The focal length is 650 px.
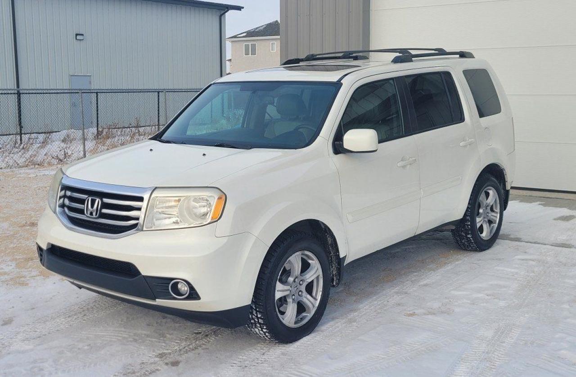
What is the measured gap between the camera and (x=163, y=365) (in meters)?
4.02

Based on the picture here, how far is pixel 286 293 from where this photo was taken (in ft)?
14.0

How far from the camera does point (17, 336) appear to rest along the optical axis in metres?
4.50

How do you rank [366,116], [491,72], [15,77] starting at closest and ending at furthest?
[366,116] < [491,72] < [15,77]

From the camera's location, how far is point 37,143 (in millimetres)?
17438

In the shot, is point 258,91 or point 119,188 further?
point 258,91

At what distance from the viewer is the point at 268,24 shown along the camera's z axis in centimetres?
6141

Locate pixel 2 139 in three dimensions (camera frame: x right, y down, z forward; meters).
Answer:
(-8.14, -1.39, 18.50)

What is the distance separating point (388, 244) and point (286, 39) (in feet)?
26.5

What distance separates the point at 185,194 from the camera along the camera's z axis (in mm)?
3879

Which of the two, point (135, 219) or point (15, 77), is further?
point (15, 77)

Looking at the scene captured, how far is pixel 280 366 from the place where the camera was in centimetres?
399

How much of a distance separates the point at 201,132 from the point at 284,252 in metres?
1.69

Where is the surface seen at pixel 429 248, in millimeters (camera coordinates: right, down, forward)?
(1515, 643, 6910)

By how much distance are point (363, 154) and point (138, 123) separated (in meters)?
17.2

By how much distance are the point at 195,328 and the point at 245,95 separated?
2.02m

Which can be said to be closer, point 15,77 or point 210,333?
point 210,333

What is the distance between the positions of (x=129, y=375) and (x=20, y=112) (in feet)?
54.5

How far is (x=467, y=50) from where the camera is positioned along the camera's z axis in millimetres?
10609

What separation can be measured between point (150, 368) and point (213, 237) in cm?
94

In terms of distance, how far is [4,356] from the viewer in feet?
13.6

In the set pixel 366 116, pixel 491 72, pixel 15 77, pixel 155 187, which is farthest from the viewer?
pixel 15 77

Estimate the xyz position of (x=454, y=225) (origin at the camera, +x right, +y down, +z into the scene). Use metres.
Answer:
(1.61, 0.36, 6.25)
